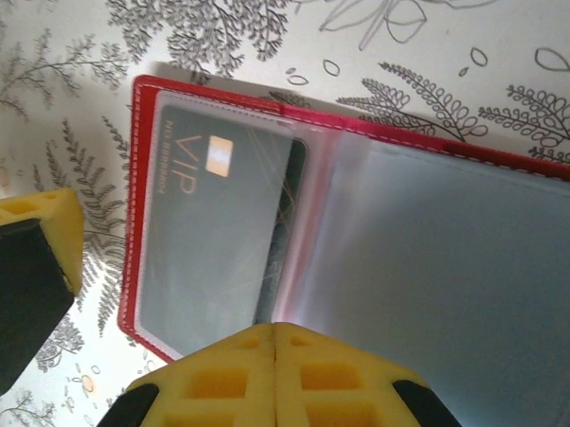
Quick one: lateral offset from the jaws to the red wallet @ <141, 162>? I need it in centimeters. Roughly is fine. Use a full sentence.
Measured sideways from the fingers, the position of the red wallet @ <141, 162> is 5 cm left.
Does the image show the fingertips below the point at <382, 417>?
No.
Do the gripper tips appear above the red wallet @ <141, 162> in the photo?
No.
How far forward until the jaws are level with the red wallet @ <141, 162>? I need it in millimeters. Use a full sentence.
The axial distance from the jaws to the red wallet @ <141, 162> is 64 mm.
